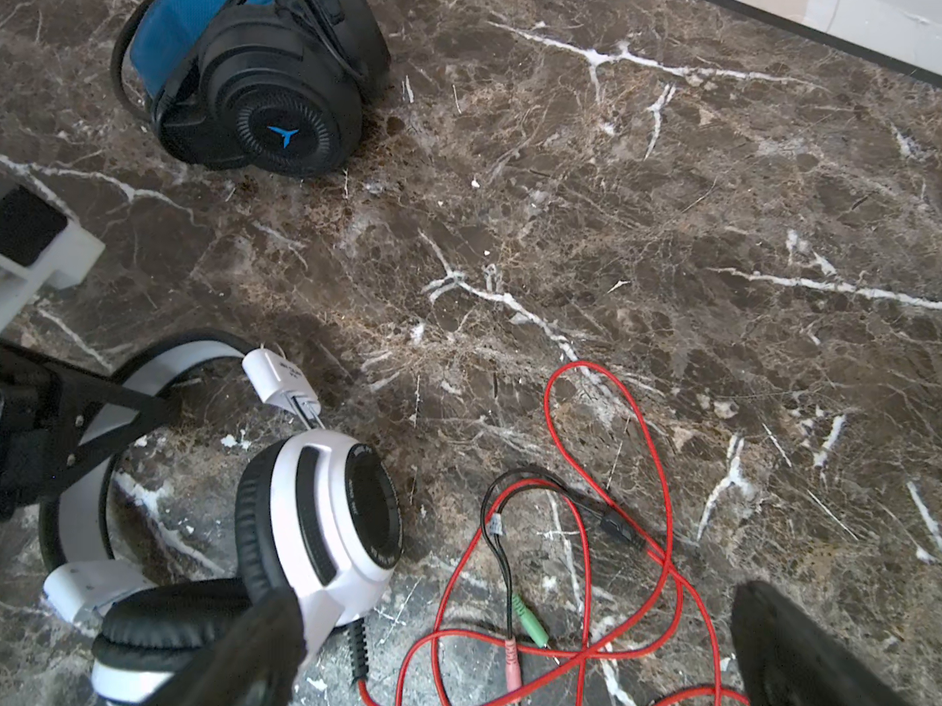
### Tell me which is closer to the gripper's fingertips, the short black lead or the pink plug at 512,666.
short black lead

### Looking at this image, would you say the green plug at 529,623 sits more than 160 millimeters from the gripper's fingertips in a direct line?
yes

